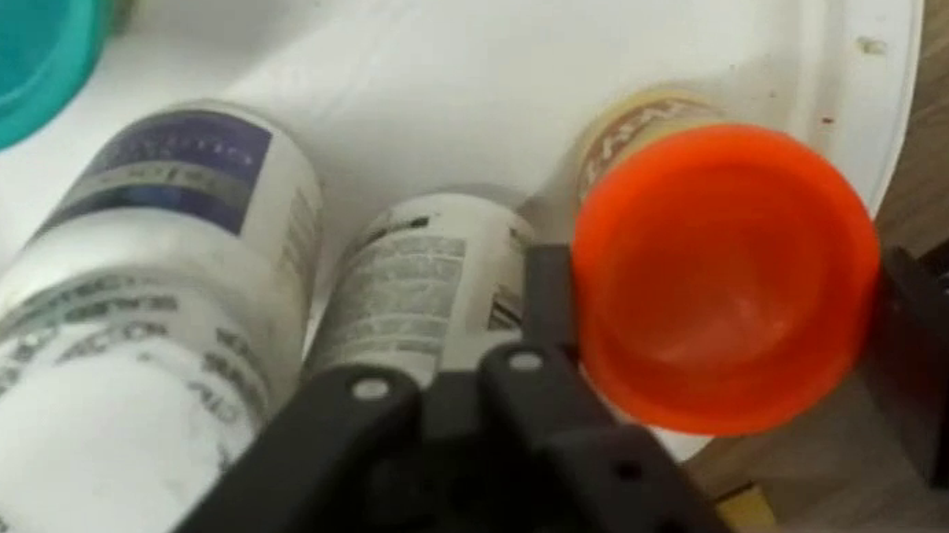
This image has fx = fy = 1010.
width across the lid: 4.8 centimetres
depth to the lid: 16.0 centimetres
